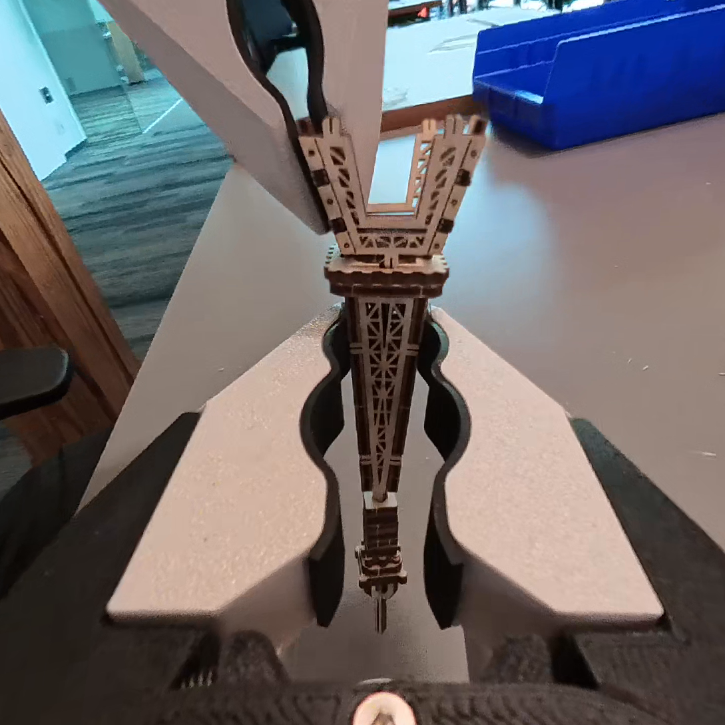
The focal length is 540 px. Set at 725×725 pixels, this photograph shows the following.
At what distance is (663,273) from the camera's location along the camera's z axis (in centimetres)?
33.0

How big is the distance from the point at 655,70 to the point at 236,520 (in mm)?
616

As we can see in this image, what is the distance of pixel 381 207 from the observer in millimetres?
114

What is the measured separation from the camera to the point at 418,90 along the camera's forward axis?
0.805 metres

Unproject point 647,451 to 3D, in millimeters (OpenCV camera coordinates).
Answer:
(122, 37, 224)

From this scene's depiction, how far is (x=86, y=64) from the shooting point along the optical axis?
4.970 meters

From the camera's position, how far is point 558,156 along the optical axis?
54.1 cm

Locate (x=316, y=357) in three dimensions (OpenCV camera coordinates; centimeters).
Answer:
(-0.9, -0.1, 10.9)

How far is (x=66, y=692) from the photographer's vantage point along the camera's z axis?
0.189 ft

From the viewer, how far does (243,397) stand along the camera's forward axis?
9.8 centimetres

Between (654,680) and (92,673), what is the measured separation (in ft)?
0.197

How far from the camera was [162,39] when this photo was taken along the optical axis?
101 mm

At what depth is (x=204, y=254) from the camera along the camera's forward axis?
490 millimetres

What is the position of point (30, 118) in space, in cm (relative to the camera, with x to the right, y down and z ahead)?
(-258.8, -192.6, 429.6)
